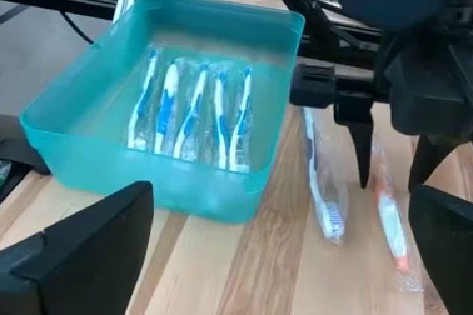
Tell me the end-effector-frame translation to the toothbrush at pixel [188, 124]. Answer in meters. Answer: left by 0.064m, then down by 0.073m, then forward by 0.262m
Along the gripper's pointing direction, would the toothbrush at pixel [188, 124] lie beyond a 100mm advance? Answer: yes
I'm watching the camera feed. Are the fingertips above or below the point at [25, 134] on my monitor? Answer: below
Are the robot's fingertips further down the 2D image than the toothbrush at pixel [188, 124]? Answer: yes
